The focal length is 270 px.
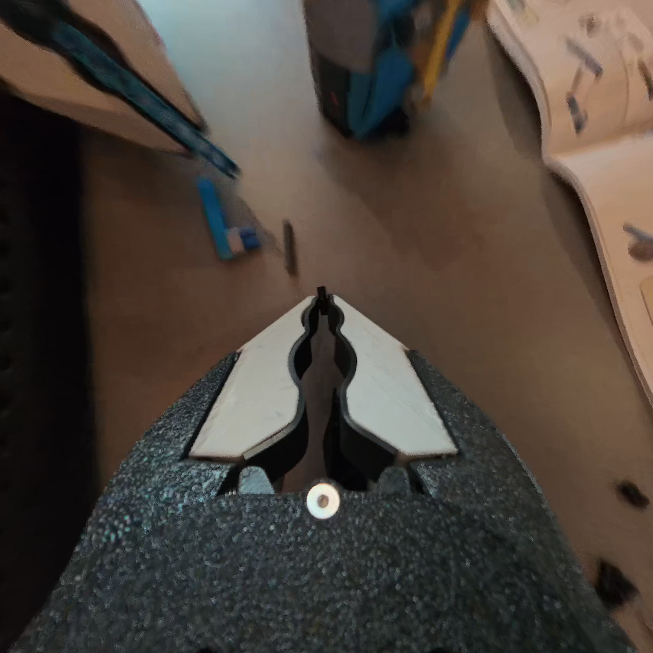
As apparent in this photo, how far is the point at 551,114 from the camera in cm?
15.5

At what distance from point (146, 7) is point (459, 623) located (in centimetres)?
35.7

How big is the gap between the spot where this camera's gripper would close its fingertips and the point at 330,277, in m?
0.02

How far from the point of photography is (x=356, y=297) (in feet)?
0.54

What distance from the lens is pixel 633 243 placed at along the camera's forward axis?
0.475 feet

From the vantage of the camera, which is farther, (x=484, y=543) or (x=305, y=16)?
(x=305, y=16)

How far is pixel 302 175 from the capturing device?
0.581 feet

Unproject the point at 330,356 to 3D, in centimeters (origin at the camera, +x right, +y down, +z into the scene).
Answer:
(0.2, 1.7, 16.0)

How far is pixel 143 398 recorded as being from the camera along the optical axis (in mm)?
164

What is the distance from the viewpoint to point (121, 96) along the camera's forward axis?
4.60 inches

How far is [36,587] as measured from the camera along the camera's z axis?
0.442 feet

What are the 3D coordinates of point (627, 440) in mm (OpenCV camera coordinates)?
(155, 59, 141)

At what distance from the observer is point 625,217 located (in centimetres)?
14.5

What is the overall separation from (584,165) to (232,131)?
0.21 m

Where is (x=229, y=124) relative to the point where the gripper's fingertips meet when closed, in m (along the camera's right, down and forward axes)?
(-0.065, -0.121, 0.033)

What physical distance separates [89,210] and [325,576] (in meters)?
0.24

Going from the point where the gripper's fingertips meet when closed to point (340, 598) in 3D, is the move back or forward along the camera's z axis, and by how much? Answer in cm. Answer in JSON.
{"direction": "back", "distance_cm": 11.2}

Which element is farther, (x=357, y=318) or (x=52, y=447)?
(x=52, y=447)

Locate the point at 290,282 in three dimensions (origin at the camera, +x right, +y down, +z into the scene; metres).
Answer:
(-0.022, -0.027, 0.168)

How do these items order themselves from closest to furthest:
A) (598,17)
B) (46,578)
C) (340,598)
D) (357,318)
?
(340,598), (357,318), (46,578), (598,17)

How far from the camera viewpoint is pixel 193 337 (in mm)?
167

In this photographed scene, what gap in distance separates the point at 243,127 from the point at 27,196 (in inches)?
5.46

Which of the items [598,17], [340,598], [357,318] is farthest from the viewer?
[598,17]

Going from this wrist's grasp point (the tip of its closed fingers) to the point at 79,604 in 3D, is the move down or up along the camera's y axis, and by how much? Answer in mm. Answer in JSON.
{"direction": "down", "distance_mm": 58}

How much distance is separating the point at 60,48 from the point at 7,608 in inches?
10.08

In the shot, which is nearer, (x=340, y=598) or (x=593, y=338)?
(x=340, y=598)

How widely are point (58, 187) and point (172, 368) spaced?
0.14 meters
